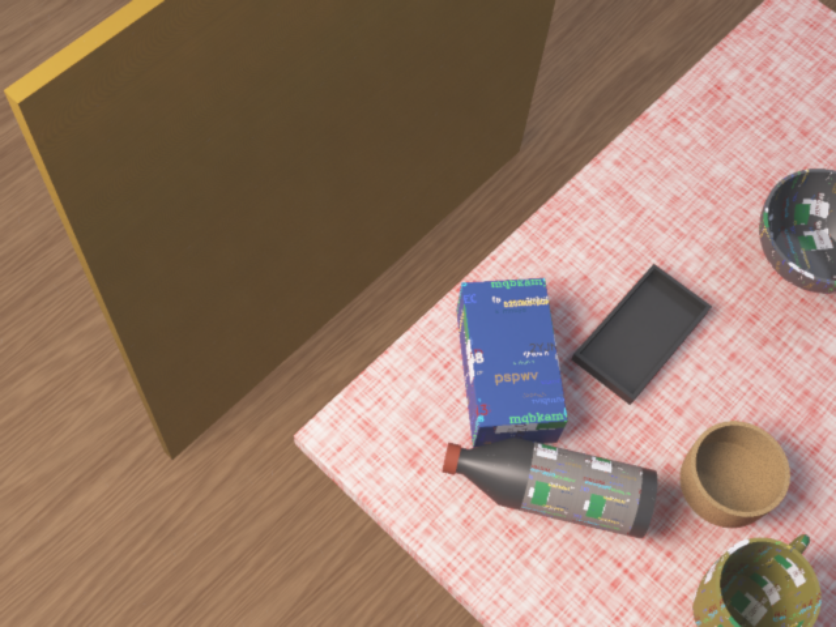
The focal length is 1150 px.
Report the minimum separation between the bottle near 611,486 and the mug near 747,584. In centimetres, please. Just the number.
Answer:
6.4
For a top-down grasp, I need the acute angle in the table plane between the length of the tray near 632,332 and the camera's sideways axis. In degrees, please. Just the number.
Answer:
49
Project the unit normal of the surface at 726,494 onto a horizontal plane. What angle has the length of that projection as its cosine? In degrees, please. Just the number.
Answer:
90
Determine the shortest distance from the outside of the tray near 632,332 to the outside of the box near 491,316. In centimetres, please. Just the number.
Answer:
2.8
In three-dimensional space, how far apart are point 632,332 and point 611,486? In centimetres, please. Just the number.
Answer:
20.7
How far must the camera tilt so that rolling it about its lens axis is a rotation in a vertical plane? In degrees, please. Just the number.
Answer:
64
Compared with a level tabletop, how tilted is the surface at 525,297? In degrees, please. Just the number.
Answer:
0
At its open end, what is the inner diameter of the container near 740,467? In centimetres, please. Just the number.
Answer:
8.8
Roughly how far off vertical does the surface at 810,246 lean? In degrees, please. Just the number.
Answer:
90
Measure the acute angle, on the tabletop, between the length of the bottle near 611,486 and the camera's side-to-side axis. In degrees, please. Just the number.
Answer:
13
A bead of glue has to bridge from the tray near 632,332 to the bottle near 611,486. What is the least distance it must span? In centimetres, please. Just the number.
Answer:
7.9
